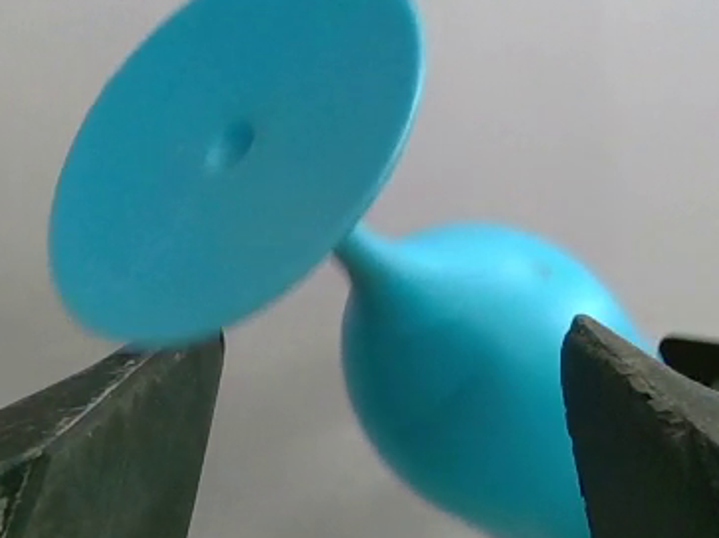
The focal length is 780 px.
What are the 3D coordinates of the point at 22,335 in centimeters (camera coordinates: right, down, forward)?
(-24.4, 4.8, 57.5)

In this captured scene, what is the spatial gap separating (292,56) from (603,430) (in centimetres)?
7.5

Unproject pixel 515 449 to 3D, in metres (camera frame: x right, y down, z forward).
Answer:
(0.037, 0.042, 0.182)

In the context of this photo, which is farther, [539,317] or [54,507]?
[539,317]

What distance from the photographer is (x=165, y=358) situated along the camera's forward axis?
12.1 centimetres

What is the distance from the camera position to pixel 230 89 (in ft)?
0.410

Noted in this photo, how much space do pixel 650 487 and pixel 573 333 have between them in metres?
0.044

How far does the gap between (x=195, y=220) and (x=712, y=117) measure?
48.1 cm

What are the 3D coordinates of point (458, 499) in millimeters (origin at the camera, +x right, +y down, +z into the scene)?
(25, 57, 194)

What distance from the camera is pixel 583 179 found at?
0.521 m

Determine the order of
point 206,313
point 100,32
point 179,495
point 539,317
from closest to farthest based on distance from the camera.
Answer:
point 206,313
point 179,495
point 539,317
point 100,32

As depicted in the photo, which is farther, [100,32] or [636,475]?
[100,32]

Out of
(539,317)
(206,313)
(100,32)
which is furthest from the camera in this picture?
(100,32)

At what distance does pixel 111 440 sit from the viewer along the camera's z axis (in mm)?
99

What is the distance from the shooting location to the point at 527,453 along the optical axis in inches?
7.20

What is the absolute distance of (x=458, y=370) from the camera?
17.7 centimetres

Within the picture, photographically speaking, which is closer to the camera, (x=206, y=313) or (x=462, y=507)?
(x=206, y=313)

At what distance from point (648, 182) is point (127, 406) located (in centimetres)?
47.9

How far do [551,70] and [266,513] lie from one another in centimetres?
38.2

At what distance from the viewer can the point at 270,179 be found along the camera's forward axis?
0.112 meters

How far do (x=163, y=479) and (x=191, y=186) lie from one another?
45 mm

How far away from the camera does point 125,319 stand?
0.367 feet

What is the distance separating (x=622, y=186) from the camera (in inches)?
20.48
